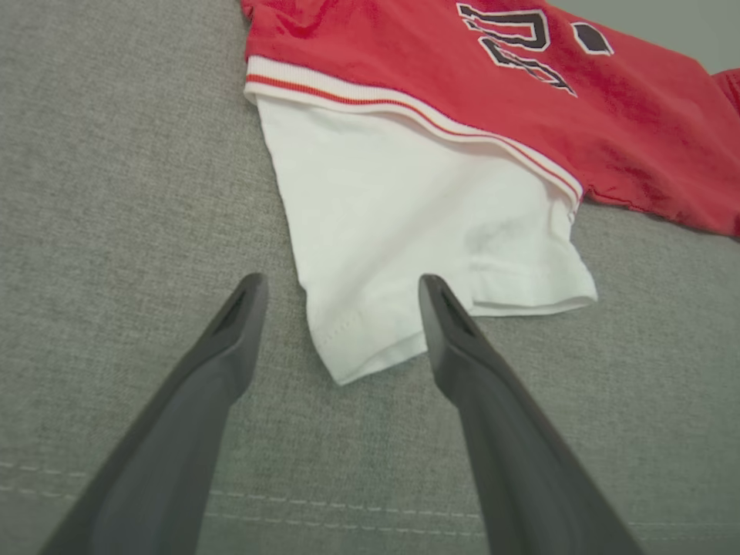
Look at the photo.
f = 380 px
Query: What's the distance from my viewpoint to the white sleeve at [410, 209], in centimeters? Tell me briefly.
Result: Roughly 14.8 cm.
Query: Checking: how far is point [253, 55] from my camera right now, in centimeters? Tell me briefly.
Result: It's roughly 14.8 cm from the lens.
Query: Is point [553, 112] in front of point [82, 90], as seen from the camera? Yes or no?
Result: no
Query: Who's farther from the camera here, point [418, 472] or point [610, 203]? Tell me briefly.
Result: Farther: point [610, 203]
